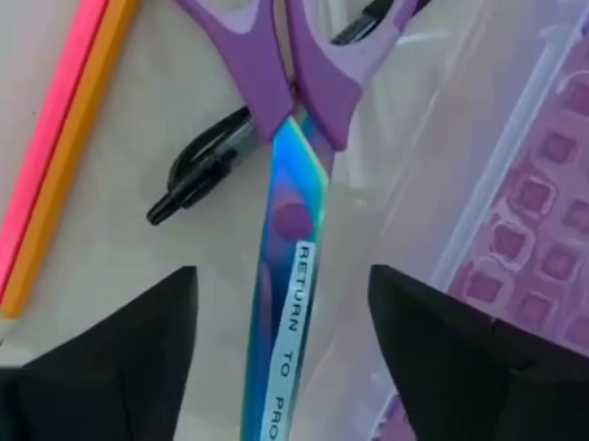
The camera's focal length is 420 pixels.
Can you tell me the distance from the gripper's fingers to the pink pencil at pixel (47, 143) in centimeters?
Approximately 8.3 centimeters
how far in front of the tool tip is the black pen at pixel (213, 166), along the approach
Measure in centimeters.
Approximately 2.7 centimeters
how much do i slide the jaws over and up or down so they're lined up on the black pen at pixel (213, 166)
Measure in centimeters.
Left by 1.9 centimeters, up by 2.3 centimeters
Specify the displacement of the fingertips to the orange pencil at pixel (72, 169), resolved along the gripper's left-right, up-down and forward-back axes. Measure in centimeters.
Left by 6.4 centimeters, up by 2.1 centimeters, forward by 3.2 centimeters
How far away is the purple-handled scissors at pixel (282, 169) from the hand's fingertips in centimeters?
Approximately 3.0 centimeters
